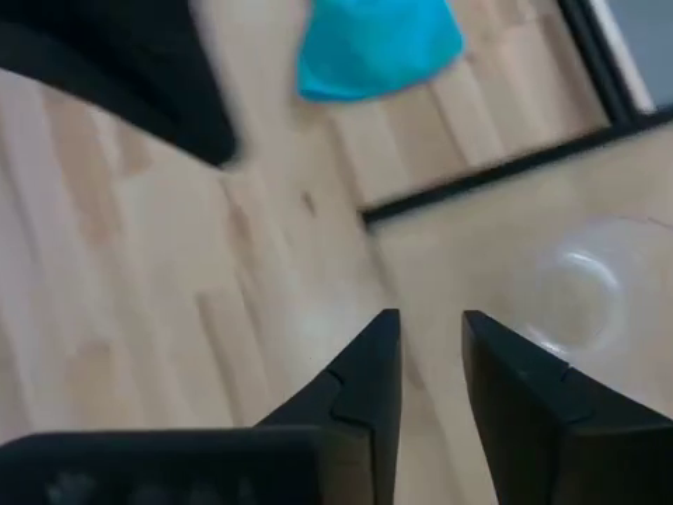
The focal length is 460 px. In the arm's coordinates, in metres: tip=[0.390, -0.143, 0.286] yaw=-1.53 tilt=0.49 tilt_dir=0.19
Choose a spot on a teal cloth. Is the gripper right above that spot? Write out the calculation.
Teal cloth: at (380, 44)
Spot straight below the gripper: (439, 316)
Error right in the picture ≈ -0.048 m
Error up in the picture ≈ 0.236 m
Picture right, in the arm's axes = (cos(yaw), sin(yaw)) = (cos(-1.53), sin(-1.53)) = (0.041, -0.999)
Picture up, in the arm's axes = (-sin(yaw), cos(yaw)) = (0.999, 0.041)
Move = error right × picture right + error up × picture up = -0.048 × (0.041, -0.999) + 0.236 × (0.999, 0.041) = (0.234, 0.058) m
New position = tip + move = (0.390, -0.143) + (0.234, 0.058) = (0.624, -0.085) m
Length of the move = √(0.234² + 0.058²) = 0.241 m
Lined up (within 0.02 m)? 0.241 ≥ 0.02, so no
